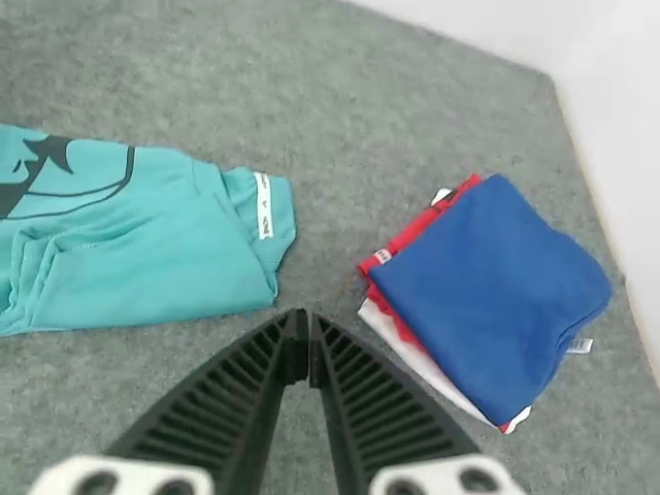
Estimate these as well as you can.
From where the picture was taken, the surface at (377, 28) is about 20.6 inches away.
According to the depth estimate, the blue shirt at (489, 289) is 13.8 inches from the camera.
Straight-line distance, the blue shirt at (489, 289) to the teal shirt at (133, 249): 9.9 inches.
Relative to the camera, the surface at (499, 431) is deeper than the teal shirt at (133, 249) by 2.6 inches.
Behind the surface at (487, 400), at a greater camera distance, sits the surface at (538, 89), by 11.8 inches.
